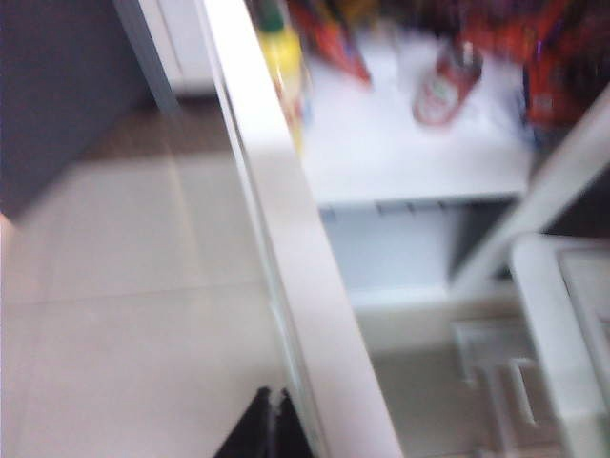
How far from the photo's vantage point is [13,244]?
3.632 ft

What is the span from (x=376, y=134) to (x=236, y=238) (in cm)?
57.3

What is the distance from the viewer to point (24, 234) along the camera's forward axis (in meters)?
1.123

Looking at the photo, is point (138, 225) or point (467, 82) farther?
point (138, 225)

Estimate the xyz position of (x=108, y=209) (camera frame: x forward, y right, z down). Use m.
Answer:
(1.163, -0.548, -0.055)

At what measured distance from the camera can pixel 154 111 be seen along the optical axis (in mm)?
1332

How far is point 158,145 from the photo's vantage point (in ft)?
4.162

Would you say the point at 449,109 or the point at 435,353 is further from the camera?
the point at 435,353

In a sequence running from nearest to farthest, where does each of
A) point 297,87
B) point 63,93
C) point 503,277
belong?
1. point 297,87
2. point 503,277
3. point 63,93

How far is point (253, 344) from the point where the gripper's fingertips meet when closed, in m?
0.936

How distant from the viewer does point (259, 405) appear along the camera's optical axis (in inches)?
3.44

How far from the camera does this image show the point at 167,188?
1.198 m

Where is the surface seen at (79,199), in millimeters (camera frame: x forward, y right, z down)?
(1175, -630, -81)

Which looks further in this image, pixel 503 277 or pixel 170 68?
pixel 170 68

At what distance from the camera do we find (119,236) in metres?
1.125

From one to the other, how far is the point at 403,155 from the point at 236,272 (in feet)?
1.914

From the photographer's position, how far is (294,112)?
55.9 centimetres

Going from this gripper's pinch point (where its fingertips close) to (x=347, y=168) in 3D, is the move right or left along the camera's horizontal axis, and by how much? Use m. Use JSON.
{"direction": "right", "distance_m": 0.060}

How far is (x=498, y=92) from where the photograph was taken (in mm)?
668

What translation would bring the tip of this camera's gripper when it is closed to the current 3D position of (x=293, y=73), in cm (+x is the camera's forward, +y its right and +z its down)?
(40.9, -1.4, -21.9)

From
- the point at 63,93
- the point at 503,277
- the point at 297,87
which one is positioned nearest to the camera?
the point at 297,87

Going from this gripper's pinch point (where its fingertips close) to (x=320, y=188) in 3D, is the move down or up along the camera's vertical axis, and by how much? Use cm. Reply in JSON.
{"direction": "up", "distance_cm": 9.7}

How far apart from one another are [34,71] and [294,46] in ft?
2.619

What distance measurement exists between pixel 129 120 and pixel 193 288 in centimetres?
59.8

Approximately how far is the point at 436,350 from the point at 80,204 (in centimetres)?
98.3

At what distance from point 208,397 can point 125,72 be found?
0.889 m

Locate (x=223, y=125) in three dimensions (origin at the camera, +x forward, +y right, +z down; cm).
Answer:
(130.8, -27.1, -31.6)
